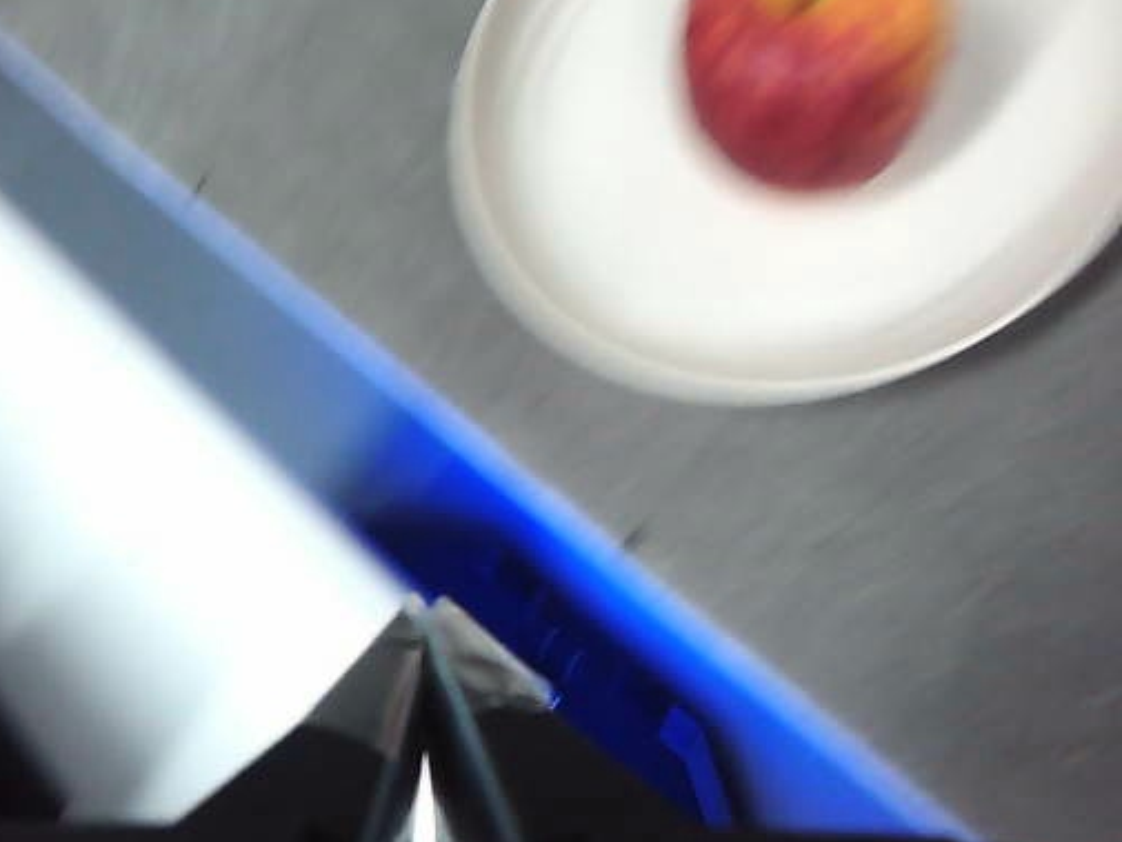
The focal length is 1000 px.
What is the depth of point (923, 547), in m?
0.279
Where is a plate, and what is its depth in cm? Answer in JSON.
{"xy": [634, 243], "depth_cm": 32.5}
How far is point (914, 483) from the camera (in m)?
0.284
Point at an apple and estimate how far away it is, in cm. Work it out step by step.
Pixel: (812, 43)
Edge pixels: (685, 51), (949, 51)
Size in pixels = 949 - 685 = 264 px
Real size: about 6.6 cm
Depth = focal length * real size / size in pixels = 1000 * 6.6 / 264 = 25.0 cm
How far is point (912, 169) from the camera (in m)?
0.302
